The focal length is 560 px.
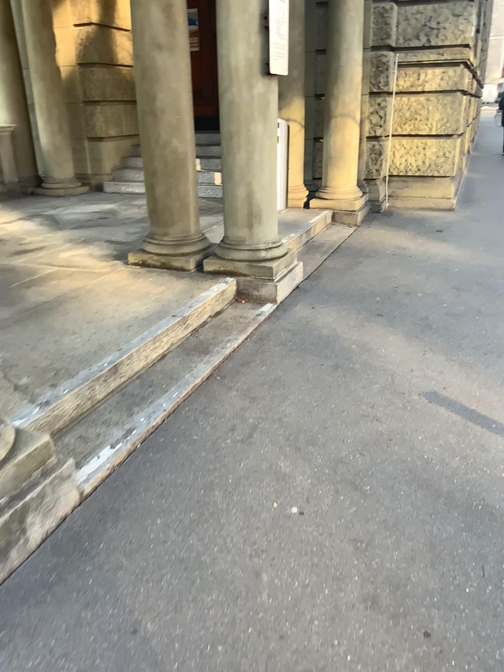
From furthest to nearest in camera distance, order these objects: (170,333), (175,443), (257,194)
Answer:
(257,194), (170,333), (175,443)

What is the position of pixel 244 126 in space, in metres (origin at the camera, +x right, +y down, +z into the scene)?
(-0.05, -1.42, 3.93)

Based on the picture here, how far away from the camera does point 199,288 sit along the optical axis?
394 centimetres

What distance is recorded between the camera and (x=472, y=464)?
235cm

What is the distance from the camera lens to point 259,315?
3.86m

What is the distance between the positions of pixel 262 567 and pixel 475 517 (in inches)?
32.2

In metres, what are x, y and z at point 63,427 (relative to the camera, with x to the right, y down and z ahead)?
(-0.73, 0.39, 2.18)

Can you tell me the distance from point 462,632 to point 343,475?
766 millimetres

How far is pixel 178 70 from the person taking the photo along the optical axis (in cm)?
401

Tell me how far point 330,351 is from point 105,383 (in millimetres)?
1352

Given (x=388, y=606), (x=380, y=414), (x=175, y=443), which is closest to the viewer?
(x=388, y=606)

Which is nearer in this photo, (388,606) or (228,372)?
(388,606)

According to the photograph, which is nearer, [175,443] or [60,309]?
[175,443]

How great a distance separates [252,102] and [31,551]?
3.11 m

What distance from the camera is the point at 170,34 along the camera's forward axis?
3953mm

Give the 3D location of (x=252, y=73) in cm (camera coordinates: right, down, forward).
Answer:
(1, -173, 379)

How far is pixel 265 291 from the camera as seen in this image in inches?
163

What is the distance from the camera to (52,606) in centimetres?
171

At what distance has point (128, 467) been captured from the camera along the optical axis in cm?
232

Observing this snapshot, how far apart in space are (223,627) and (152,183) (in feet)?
11.3

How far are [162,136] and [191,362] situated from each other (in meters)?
1.93

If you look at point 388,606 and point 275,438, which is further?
point 275,438

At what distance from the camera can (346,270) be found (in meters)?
4.82
